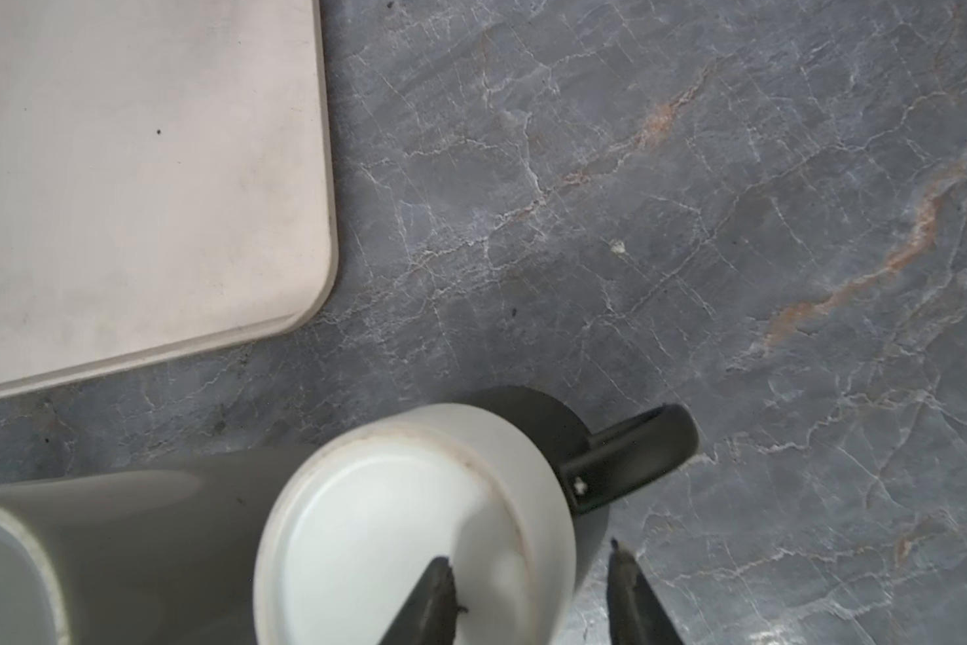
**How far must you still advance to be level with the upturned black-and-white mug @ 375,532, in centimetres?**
About 0.8 cm.

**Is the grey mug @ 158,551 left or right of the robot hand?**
Left.

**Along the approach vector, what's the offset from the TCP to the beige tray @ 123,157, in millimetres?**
About 215 mm.

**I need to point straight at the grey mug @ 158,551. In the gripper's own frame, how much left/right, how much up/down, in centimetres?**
10.9 cm to the left, 2.6 cm down.

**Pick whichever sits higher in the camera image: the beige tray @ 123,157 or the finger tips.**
The beige tray @ 123,157.

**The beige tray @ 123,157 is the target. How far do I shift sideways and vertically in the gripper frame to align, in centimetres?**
23.5 cm to the left, 5.6 cm up.

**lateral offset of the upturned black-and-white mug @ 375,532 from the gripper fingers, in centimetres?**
3.3 cm to the left.

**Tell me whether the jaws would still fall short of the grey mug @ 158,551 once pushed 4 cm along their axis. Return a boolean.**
False

